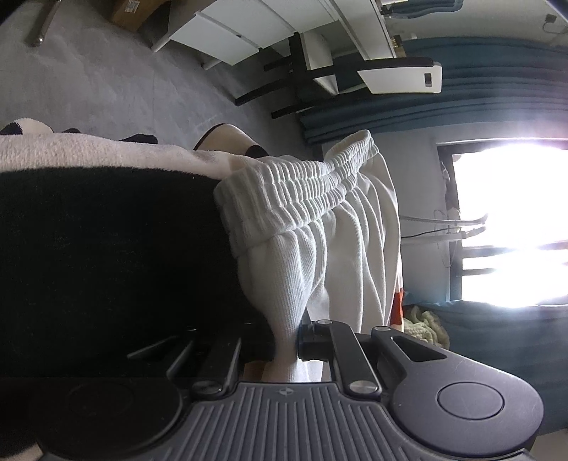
(1) how about the dark-legged chair at (305, 77), is it farther than 220 cm from the camera
(1) No
(2) Yes
Solution: 1
(2) Need depth of the surface at (466, 260) from the camera.
(1) 517 cm
(2) 350 cm
(3) 161 cm
(4) 237 cm
Solution: 3
(3) Find the depth of the surface at (408, 103).
(1) 74 cm
(2) 140 cm
Solution: 2
(4) Now determine: the surface at (206, 74) or the surface at (441, 100), which is farther from the camera?
(1) the surface at (441, 100)
(2) the surface at (206, 74)
Solution: 1
(5) Tell me the distance from the camera to the surface at (470, 312).
(1) 230 cm
(2) 142 cm
Solution: 2
(6) I want the depth gap: how far behind the surface at (381, 76) is the surface at (476, 243)?
(1) 63 cm
(2) 293 cm
(3) 105 cm
(4) 175 cm
Solution: 1
